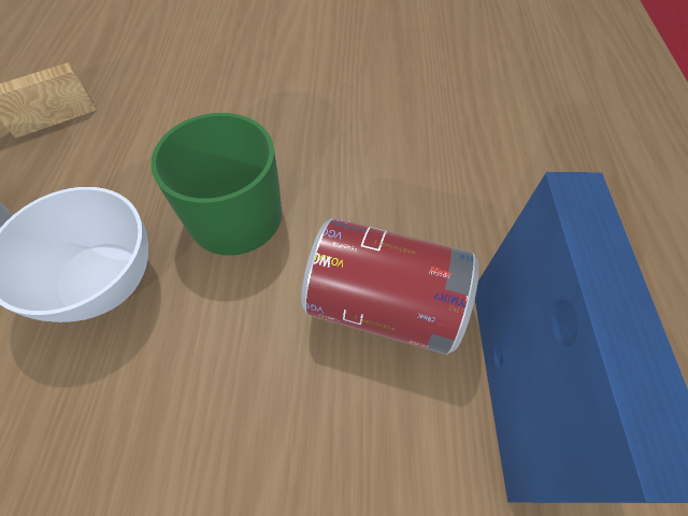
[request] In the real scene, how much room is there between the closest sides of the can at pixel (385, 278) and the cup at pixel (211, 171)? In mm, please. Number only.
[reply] 52
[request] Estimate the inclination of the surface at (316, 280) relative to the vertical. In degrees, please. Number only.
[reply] 48
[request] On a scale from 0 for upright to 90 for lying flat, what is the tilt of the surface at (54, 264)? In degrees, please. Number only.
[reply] 37
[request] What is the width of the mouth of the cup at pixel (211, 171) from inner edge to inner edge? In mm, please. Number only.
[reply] 83
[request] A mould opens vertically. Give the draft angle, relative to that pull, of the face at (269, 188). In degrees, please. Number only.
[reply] 2
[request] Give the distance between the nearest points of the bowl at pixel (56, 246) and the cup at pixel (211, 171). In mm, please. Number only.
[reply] 22
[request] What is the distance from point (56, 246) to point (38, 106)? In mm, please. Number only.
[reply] 174
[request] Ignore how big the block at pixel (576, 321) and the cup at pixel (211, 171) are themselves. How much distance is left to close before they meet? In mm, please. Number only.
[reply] 171
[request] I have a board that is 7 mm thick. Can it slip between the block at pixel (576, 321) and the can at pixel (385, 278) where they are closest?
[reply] yep
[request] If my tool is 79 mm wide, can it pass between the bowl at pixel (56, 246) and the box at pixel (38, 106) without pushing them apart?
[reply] yep
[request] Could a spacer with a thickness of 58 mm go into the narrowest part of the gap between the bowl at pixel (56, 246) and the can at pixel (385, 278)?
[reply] yep
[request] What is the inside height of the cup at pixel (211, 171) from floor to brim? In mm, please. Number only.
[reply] 73
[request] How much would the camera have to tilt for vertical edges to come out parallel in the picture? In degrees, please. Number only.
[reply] 60
